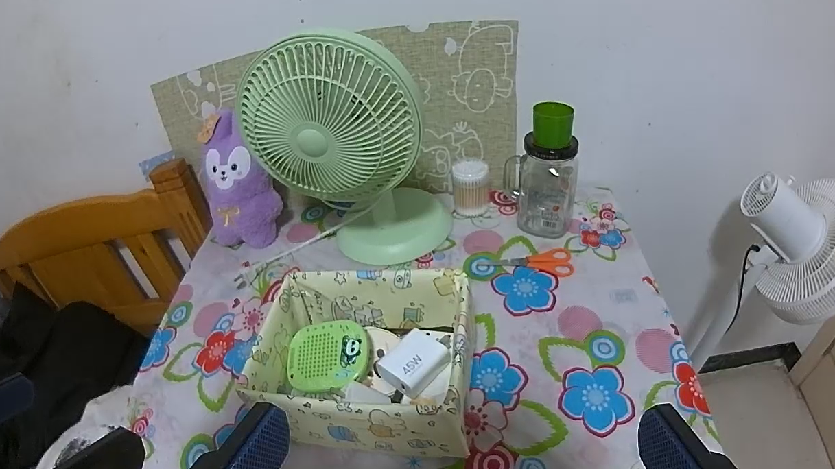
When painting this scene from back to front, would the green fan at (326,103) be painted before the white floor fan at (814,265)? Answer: no
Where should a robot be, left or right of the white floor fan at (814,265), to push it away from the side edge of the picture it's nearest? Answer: right
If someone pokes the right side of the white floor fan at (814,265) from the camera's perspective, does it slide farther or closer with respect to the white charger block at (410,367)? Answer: closer
